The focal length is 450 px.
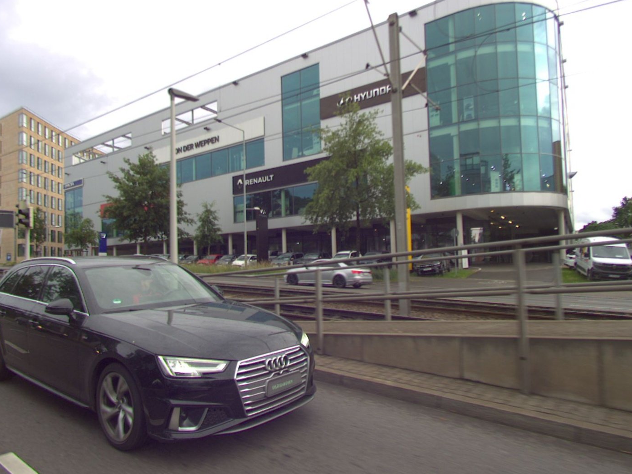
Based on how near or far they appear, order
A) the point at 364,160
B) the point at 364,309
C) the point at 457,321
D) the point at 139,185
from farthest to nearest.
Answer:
the point at 139,185, the point at 364,160, the point at 364,309, the point at 457,321

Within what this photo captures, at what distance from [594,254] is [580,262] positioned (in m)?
2.88

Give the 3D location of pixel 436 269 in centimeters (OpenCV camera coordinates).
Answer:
(813, 215, 3138)

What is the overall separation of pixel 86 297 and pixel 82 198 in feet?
238

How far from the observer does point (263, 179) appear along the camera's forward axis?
47549 millimetres

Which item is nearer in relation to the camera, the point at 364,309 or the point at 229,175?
the point at 364,309

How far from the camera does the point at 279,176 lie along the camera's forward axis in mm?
46179

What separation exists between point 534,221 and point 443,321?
48530 mm

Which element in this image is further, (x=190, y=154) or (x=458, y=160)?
(x=190, y=154)

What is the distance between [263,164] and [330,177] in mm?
21290

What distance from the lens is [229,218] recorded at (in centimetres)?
5029

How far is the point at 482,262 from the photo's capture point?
1766 inches

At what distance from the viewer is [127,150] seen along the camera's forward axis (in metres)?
62.6

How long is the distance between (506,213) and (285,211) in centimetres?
2606

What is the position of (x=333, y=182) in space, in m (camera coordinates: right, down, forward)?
(1.03, -3.18, 27.51)

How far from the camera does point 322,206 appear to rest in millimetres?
26898

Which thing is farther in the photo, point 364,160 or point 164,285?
point 364,160

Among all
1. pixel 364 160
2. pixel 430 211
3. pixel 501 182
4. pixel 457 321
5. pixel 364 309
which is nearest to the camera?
pixel 457 321

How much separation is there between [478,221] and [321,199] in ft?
78.8

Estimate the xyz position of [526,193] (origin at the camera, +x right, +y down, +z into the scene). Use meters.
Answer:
(15.45, -3.14, 34.81)

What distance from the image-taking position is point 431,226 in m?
46.8

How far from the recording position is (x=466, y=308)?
509 inches

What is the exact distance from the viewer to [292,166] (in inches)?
1784
